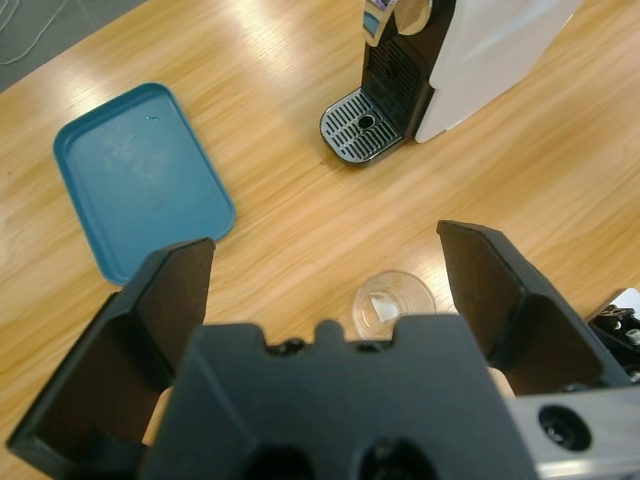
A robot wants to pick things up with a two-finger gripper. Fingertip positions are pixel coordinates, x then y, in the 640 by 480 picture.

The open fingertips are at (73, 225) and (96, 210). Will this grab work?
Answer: Yes

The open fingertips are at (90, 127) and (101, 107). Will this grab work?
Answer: No

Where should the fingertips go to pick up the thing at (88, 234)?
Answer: [[61, 204], [91, 185]]

